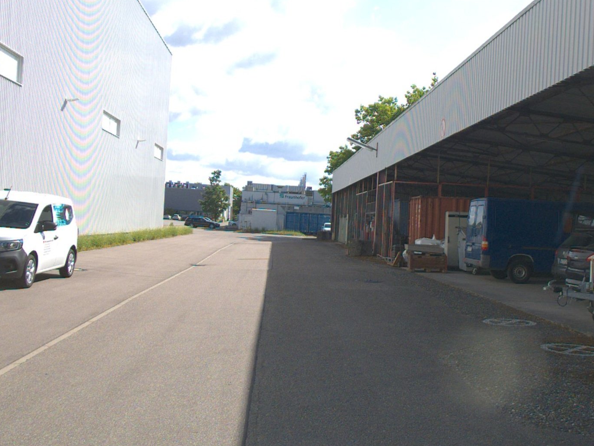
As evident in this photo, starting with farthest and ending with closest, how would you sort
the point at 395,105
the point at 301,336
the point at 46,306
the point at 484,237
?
1. the point at 395,105
2. the point at 484,237
3. the point at 46,306
4. the point at 301,336

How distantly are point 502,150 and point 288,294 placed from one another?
69.3 ft

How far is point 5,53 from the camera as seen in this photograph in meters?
24.3

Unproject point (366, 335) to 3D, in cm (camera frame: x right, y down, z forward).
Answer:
(96, 148, 966)

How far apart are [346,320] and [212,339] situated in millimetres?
2702

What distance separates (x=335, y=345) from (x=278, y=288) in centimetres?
701

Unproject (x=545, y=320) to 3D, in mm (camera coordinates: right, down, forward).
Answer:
(4150, 1544, 11614)

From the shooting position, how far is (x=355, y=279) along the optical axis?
18.9 meters

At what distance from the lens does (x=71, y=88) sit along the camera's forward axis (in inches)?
1240

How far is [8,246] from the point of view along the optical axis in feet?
43.3

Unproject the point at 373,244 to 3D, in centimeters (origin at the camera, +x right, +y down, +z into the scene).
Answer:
(363, 96, 3291)

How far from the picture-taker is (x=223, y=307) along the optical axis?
40.6 ft

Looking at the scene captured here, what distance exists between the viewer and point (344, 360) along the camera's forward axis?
7.85m

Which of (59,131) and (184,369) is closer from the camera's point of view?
(184,369)

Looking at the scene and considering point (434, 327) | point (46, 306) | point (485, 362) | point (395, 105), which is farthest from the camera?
point (395, 105)

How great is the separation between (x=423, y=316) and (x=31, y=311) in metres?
6.34

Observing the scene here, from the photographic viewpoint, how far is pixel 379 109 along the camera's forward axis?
6622 centimetres

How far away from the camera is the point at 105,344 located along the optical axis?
869 centimetres

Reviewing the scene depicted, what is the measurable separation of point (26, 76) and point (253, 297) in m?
16.5

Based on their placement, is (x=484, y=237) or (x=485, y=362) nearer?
(x=485, y=362)

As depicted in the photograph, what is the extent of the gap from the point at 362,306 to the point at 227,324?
3351 millimetres

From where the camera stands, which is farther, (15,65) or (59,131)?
(59,131)

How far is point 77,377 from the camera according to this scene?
271 inches
